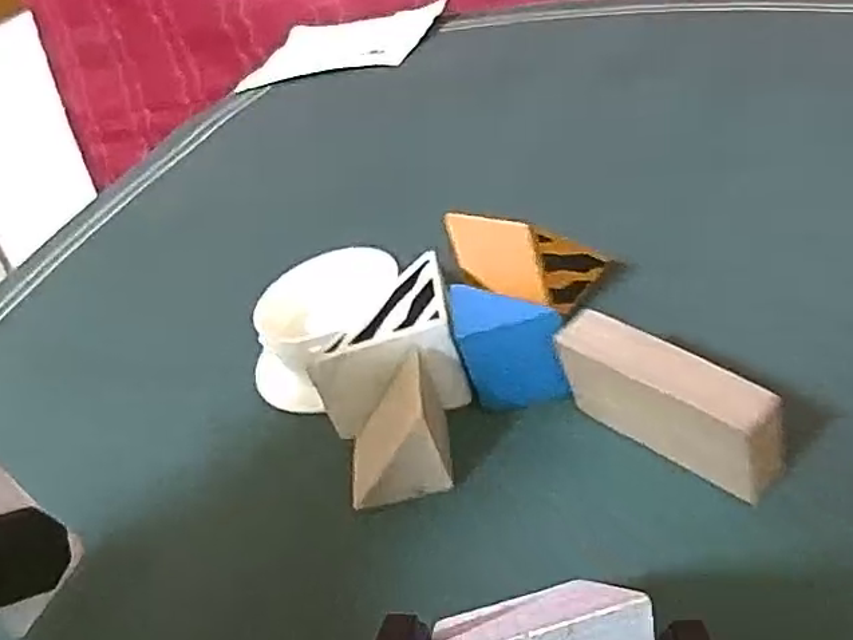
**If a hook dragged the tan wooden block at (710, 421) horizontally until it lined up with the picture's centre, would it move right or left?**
left

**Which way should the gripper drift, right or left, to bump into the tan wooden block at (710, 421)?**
right

